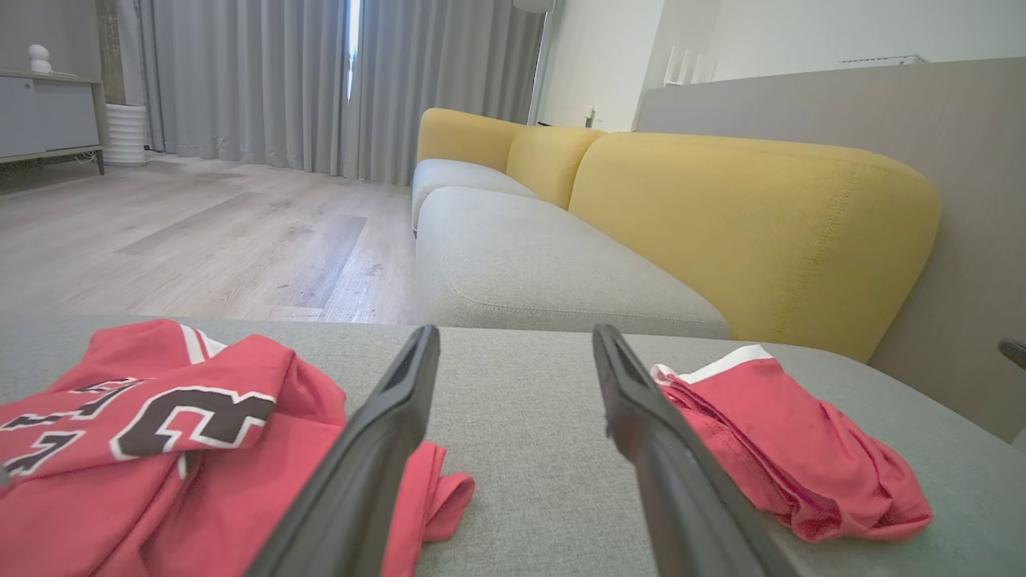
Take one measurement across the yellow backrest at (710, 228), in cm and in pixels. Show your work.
Actual size ≈ 109.4 cm
Opposite edges: (570, 204), (923, 266)
Size in pixels = sqrt((923 - 570)^2 + (266 - 204)^2) = 358 px
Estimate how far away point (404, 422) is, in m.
0.074
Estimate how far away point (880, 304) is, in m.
0.719
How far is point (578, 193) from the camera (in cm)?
158.7
